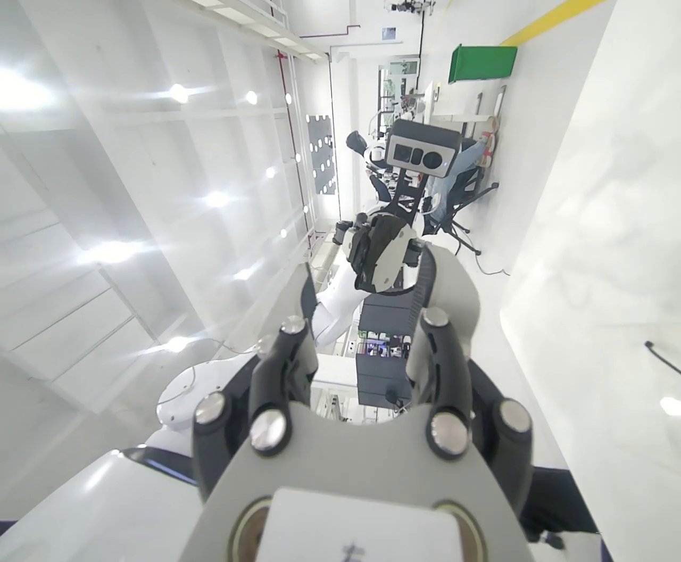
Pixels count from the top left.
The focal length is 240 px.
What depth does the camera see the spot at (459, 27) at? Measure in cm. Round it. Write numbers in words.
three hundred forty-three centimetres
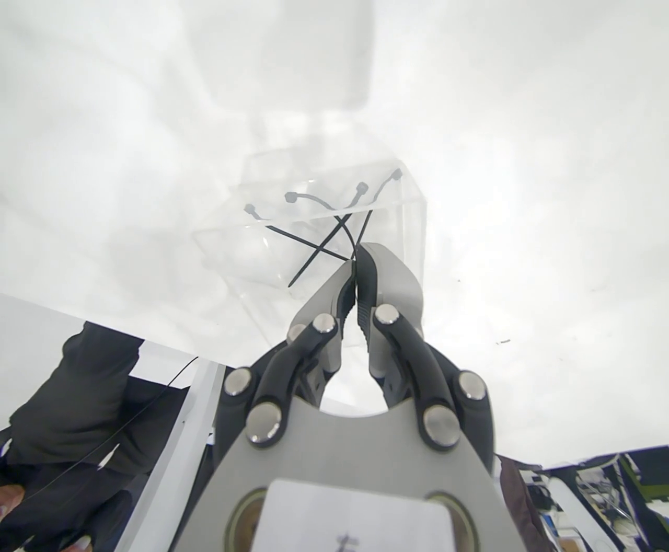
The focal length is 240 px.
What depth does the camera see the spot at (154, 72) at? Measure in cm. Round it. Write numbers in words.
nine centimetres
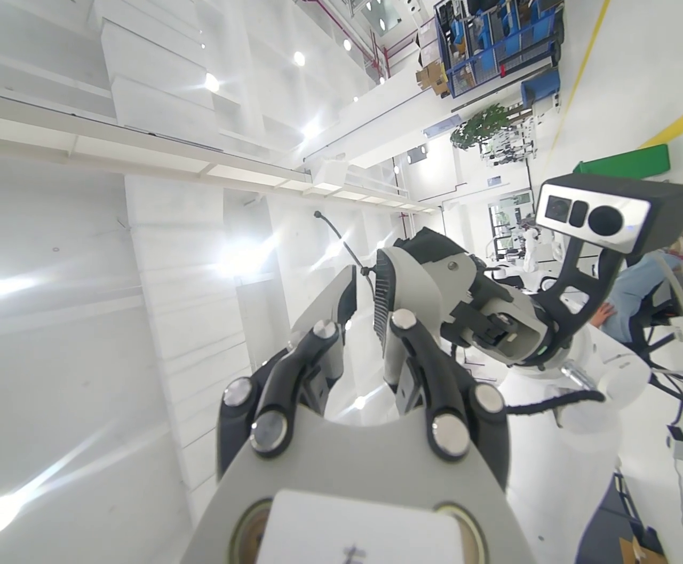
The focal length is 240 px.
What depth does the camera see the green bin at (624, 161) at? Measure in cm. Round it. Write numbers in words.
one hundred sixty-eight centimetres
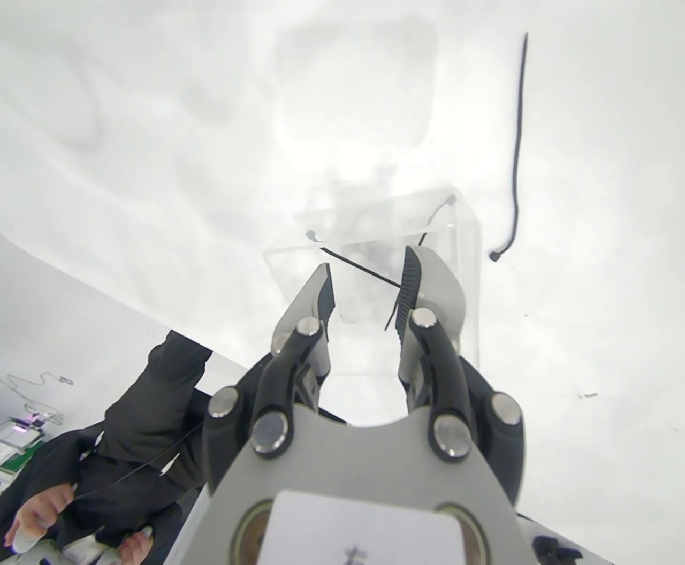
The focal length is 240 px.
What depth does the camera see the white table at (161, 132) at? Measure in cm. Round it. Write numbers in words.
thirteen centimetres
